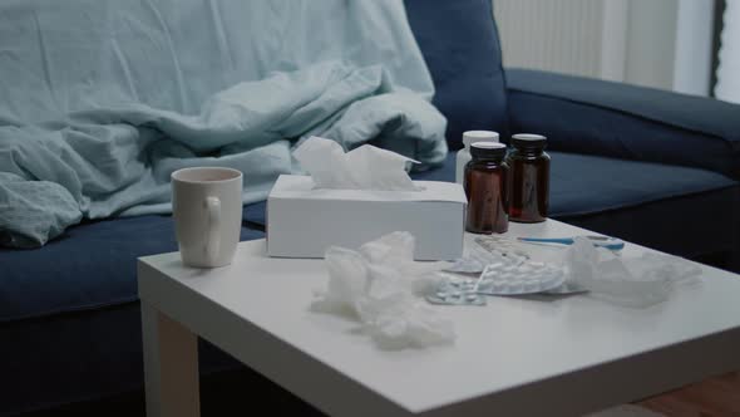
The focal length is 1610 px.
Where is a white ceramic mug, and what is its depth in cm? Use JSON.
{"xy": [207, 214], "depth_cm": 171.7}
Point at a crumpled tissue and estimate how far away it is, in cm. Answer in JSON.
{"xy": [385, 293], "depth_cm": 158.4}
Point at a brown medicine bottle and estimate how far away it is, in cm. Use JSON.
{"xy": [487, 189], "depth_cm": 190.3}
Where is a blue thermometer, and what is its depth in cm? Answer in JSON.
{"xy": [570, 241], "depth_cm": 187.9}
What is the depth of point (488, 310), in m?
1.638
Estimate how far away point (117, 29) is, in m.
2.468
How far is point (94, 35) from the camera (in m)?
2.434
